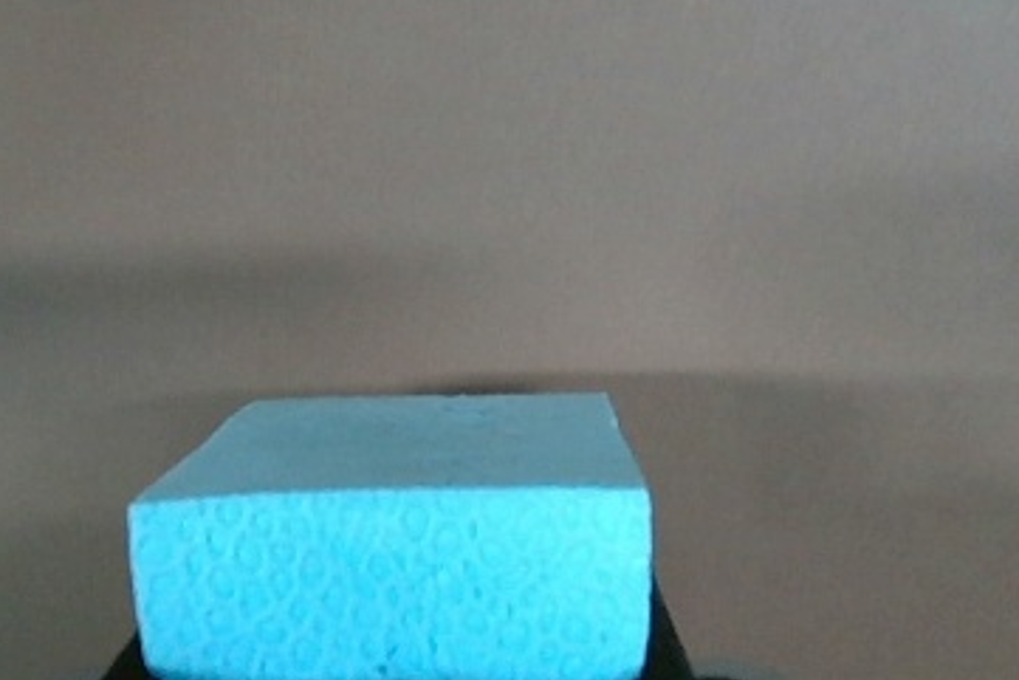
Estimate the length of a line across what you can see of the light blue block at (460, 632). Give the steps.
Actual size ≈ 5.6 cm
Edge pixels: (142, 632), (644, 632)
Size in the image = 644 - 142 = 502 px
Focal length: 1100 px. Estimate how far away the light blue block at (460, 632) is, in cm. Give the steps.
Depth = focal length * actual size / size in the image = 1100 * 5.6 / 502 = 12.3 cm
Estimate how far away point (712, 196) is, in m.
0.21
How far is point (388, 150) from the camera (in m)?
0.22
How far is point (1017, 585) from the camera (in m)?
0.21
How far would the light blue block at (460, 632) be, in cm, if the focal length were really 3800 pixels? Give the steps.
Depth = focal length * actual size / size in the image = 3800 * 5.6 / 502 = 42.4 cm
